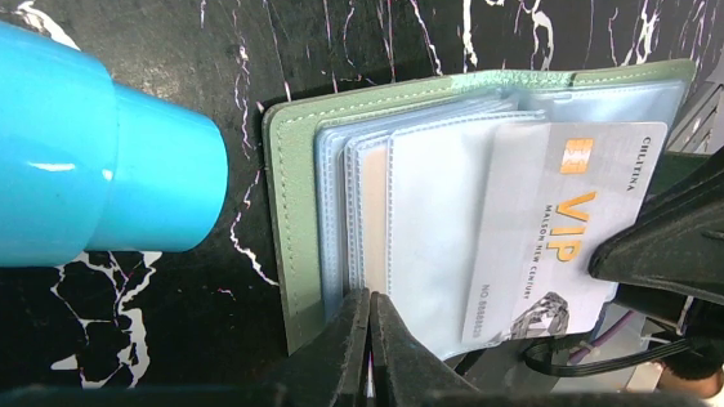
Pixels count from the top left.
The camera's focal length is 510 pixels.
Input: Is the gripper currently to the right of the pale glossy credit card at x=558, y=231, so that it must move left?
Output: No.
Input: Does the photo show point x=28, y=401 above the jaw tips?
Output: No.
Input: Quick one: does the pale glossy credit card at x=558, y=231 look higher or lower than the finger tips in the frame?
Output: Higher.
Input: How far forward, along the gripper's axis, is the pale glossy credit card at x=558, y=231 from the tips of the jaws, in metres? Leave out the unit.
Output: 0.025
